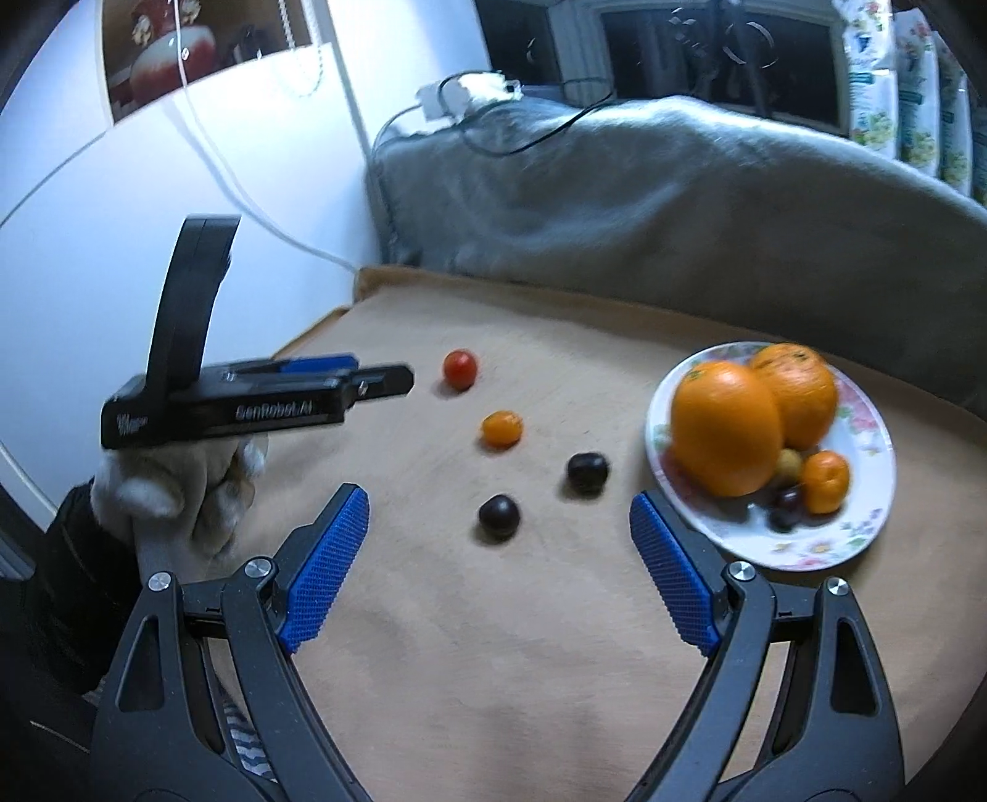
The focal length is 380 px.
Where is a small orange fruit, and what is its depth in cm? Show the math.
Position in the image: (501, 430)
Edge pixels: (481, 429), (522, 429)
Span in pixels = 522 − 481 = 41 px
Actual span ≈ 2.8 cm
Distance from the camera = focal length × actual span / span in pixels = 380 × 2.8 / 41 = 26.0 cm
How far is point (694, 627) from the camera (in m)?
0.063
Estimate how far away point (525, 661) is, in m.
0.151
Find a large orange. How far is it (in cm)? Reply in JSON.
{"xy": [725, 421], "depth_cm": 15.5}
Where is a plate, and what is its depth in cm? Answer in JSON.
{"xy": [735, 524], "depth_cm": 16.7}
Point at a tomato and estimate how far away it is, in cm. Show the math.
Position in the image: (461, 366)
Edge pixels: (460, 350), (460, 391)
Span in pixels = 391 − 350 = 41 px
Actual span ≈ 3.4 cm
Distance from the camera = focal length × actual span / span in pixels = 380 × 3.4 / 41 = 31.5 cm
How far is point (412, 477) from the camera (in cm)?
25.9
